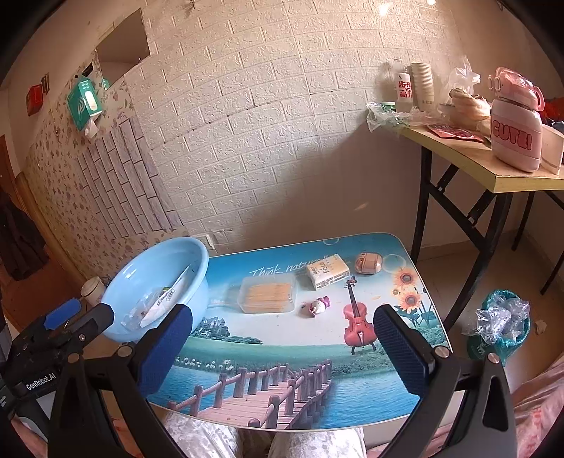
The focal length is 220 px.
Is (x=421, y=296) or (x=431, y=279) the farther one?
(x=431, y=279)

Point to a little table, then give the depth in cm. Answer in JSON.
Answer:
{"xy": [353, 381], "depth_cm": 21.3}

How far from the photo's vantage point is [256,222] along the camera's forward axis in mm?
936

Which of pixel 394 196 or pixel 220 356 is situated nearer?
pixel 220 356

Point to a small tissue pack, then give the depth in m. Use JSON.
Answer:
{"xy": [327, 271], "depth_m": 0.350}

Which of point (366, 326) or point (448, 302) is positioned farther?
point (448, 302)

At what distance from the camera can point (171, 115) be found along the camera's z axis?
2.133 ft

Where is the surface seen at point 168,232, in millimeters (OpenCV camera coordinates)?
(-595, -49, 1013)

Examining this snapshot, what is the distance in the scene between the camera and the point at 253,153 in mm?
749

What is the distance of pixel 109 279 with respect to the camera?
1.380 meters

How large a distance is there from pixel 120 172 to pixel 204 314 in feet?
3.046

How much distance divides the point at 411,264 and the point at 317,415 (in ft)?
0.957

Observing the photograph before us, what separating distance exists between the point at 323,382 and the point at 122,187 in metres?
1.169

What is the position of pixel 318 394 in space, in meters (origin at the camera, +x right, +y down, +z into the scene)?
(0.043, 0.183, 0.210)

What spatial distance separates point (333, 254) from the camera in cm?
41.3

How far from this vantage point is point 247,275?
1.385 feet

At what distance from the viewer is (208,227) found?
38.33 inches

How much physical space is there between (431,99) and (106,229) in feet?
5.833

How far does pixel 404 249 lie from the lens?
37.2cm
